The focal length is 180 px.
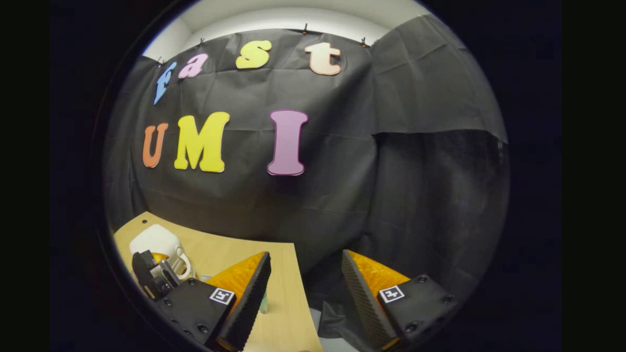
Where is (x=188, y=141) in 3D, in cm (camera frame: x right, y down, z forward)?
(-62.0, -21.5, 70.9)

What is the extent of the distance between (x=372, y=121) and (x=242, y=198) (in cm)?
82.1

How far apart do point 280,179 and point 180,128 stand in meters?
0.642

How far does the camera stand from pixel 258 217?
82.0 cm

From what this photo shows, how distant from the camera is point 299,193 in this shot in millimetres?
844

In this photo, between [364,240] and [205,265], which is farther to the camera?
[364,240]

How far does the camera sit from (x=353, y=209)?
0.911 metres

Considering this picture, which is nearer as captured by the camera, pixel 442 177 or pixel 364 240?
pixel 442 177

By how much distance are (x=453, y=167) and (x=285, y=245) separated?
879 mm

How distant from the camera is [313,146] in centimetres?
83.8

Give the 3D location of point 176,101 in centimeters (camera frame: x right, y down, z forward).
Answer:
(-76.2, -51.6, 68.1)

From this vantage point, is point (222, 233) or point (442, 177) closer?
point (442, 177)

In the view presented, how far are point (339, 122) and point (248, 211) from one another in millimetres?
686

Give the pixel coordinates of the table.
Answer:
(284, 324)

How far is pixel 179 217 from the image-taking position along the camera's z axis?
0.730 m

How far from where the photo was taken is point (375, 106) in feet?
2.878

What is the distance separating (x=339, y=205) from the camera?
88.5 centimetres

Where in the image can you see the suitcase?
(156, 241)

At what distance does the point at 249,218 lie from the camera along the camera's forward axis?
812 millimetres
